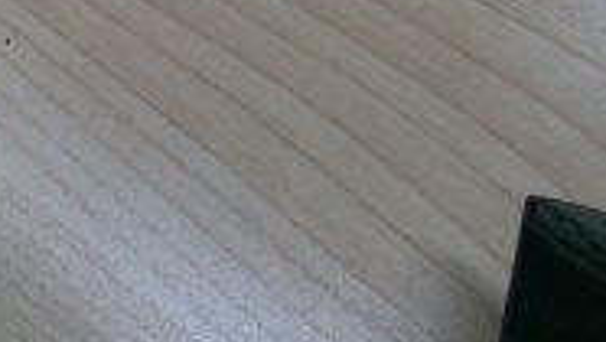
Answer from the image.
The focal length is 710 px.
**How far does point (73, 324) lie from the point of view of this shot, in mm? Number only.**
97

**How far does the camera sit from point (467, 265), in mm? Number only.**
114

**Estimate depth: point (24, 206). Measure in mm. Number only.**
105

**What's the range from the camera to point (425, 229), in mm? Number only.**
116

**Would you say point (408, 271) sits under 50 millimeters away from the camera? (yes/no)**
no

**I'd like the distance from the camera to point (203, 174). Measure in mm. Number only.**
113

